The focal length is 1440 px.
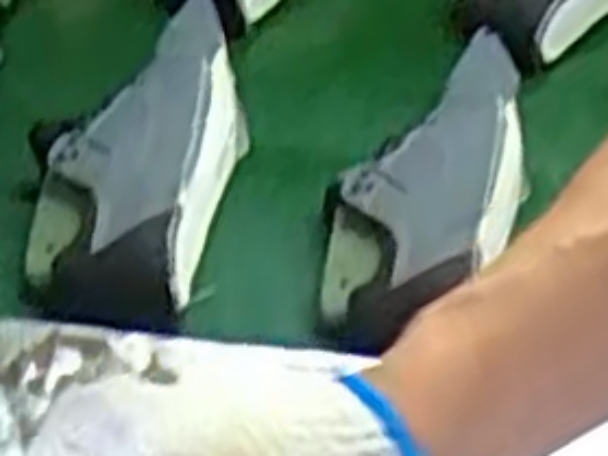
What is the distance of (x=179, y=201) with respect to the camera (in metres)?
1.04

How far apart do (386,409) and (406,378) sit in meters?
0.01

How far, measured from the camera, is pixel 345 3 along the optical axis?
1304 millimetres

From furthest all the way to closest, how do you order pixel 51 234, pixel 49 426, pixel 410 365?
pixel 51 234
pixel 49 426
pixel 410 365

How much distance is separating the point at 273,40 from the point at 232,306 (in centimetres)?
32.9

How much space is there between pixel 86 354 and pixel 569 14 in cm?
54.5

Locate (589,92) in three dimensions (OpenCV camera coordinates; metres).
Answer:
(0.253, -0.120, 1.282)

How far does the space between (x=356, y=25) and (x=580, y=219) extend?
86.5cm

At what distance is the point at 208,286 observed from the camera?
103.0 centimetres

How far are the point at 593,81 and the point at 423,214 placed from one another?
32.2 centimetres

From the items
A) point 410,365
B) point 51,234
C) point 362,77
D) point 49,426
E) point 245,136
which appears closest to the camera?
point 410,365

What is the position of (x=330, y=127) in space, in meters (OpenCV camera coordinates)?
(0.022, -0.083, 1.192)

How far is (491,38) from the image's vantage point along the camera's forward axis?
1.14 meters

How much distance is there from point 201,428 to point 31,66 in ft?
1.28

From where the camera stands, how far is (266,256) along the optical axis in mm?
1066

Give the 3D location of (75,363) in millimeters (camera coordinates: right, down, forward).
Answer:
(-148, 87, 941)

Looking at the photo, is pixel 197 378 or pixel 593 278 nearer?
pixel 593 278

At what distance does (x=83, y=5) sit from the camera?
4.219ft

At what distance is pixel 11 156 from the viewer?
44.91 inches

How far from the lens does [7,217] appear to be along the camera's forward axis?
1.11 meters

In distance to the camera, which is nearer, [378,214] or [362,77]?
[378,214]

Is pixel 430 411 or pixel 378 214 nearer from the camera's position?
pixel 430 411

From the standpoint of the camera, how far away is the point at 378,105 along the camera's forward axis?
4.039 feet
